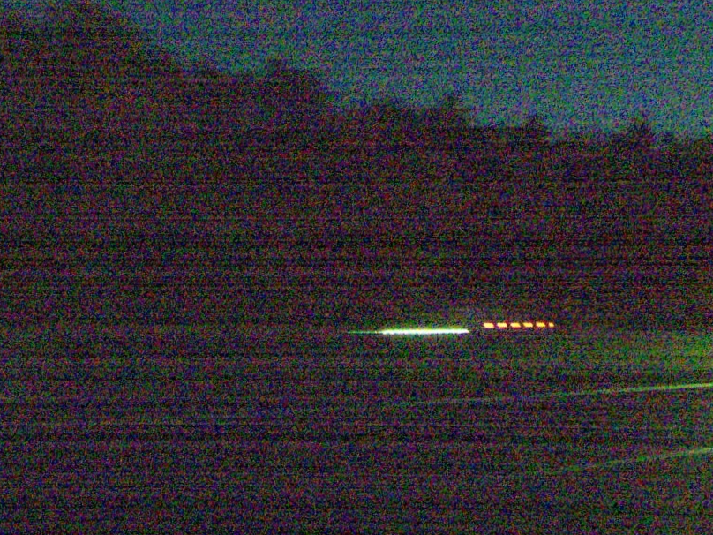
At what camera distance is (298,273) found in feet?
136

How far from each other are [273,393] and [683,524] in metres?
7.13

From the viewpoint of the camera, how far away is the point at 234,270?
127 ft

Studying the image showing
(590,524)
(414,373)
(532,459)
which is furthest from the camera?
(414,373)

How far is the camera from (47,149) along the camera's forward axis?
121ft

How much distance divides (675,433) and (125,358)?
6.72m

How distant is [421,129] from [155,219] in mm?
16695

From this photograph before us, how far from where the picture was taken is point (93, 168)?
34194 millimetres

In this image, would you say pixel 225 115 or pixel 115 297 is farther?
pixel 225 115

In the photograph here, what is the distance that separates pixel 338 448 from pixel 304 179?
41070 millimetres

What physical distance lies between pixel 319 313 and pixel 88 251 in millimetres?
12778

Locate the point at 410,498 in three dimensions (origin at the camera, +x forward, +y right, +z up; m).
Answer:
(6.53, 0.38, -1.63)

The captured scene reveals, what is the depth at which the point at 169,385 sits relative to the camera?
1179 centimetres

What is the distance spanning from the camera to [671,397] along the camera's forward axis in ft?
47.4

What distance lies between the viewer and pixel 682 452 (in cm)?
930

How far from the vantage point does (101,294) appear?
114 feet

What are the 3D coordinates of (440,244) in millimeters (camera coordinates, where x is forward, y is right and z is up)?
(46028, 4063, 1095)

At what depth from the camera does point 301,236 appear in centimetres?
4442

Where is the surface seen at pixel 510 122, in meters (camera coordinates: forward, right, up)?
(80.68, 12.92, 12.13)

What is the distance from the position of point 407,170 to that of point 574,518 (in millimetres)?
39086

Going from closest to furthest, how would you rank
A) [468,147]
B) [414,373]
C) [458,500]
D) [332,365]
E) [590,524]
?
[590,524] < [458,500] < [332,365] < [414,373] < [468,147]

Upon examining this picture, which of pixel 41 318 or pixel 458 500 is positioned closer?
pixel 458 500

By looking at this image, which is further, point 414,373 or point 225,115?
point 225,115
